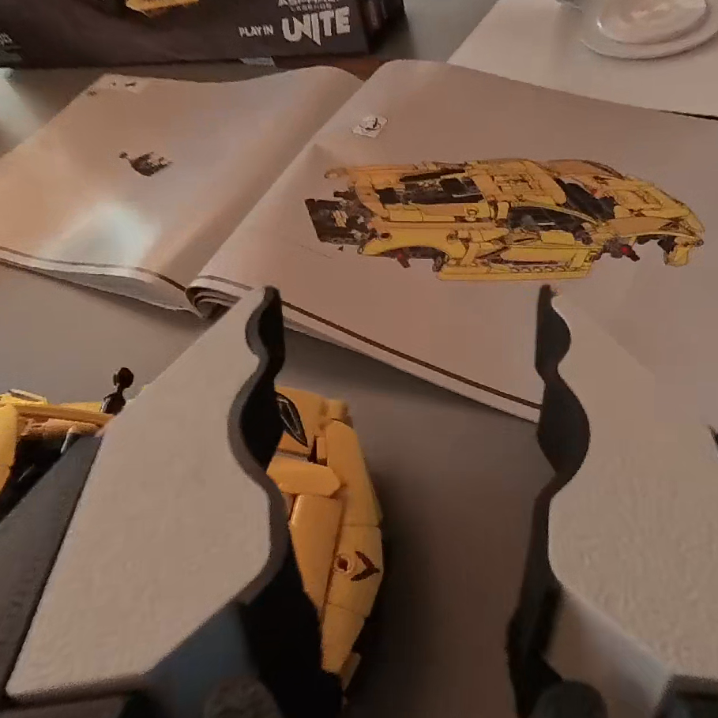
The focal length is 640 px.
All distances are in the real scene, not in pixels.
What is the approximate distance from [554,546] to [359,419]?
0.189 meters

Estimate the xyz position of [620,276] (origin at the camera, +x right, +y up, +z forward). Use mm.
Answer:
(113, 35, 263)

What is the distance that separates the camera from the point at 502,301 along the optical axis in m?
0.270

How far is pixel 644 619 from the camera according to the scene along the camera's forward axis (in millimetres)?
64

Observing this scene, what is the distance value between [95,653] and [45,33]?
0.620 metres

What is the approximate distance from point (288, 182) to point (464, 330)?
0.132m

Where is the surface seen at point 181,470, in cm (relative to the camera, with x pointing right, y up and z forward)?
(-2.3, -1.5, 8.8)

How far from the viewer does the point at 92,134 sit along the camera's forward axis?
0.479 metres

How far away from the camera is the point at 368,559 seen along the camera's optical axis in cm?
19.4

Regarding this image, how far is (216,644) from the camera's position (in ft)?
0.223

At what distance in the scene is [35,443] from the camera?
226mm

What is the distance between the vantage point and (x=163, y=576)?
0.242 feet

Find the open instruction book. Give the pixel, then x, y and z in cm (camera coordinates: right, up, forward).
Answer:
(477, 195), at (6.0, 8.0, 31.0)

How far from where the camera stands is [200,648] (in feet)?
0.218
